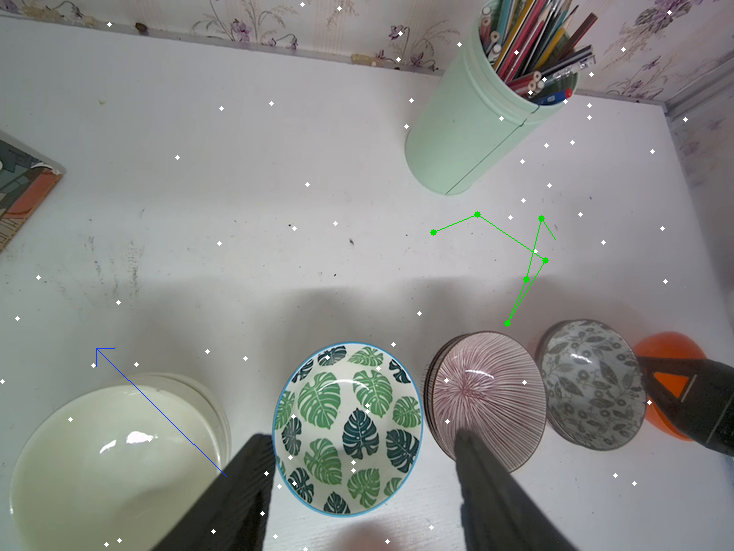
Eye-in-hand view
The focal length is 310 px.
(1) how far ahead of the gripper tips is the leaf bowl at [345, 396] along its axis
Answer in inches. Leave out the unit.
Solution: 5.9
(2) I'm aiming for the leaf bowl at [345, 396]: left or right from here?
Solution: left
